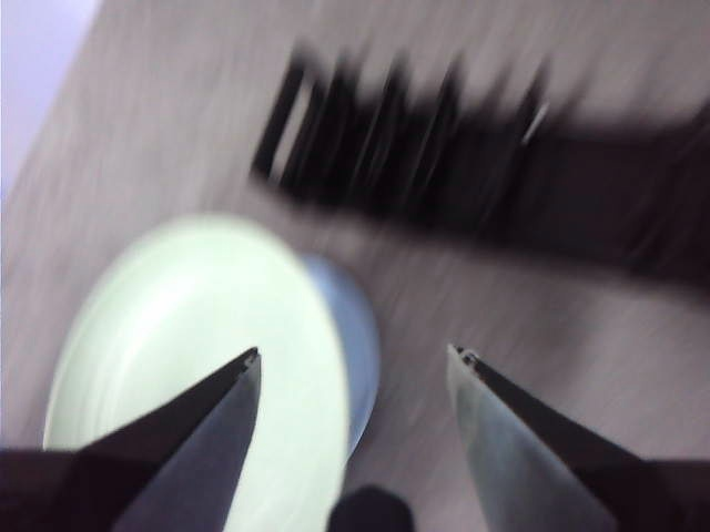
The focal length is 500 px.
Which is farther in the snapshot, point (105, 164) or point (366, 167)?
point (105, 164)

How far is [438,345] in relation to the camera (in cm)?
41.6

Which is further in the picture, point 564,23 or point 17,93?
point 17,93

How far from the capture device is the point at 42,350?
61.6 centimetres

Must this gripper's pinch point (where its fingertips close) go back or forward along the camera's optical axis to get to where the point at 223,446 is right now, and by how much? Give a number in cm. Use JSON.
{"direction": "back", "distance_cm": 3.3}

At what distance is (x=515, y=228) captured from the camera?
0.405 m

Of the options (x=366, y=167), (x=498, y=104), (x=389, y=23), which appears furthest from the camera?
(x=389, y=23)

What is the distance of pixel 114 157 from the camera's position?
2.180 ft

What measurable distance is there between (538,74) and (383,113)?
5.72 inches

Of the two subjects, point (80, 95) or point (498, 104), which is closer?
point (498, 104)

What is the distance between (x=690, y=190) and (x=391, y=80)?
0.241m

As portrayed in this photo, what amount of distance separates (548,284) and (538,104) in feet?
0.531

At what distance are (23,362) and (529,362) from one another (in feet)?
1.972

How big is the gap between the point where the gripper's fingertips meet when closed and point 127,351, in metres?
0.217

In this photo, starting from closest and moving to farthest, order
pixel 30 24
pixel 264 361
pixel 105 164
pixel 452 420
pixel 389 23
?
pixel 264 361
pixel 452 420
pixel 389 23
pixel 105 164
pixel 30 24

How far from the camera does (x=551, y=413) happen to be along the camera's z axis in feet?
0.320

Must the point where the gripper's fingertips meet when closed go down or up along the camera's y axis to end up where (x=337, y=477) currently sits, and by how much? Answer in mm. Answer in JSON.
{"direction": "down", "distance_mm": 71}

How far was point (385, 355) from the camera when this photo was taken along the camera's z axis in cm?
43.2

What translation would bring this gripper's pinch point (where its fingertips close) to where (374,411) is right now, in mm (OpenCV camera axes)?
(9, 98, 287)

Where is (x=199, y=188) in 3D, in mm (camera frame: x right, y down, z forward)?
(-192, -88, 585)

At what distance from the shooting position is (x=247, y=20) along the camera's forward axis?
62.8cm

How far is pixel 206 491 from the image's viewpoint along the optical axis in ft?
0.309

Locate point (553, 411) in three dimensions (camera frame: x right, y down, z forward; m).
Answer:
(0.036, 0.028, 0.097)

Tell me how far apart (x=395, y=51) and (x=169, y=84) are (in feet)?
1.044

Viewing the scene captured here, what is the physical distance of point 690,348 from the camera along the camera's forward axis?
342 millimetres

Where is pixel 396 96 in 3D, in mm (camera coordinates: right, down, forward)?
(29, -147, 438)

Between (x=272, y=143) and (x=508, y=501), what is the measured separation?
0.411 meters
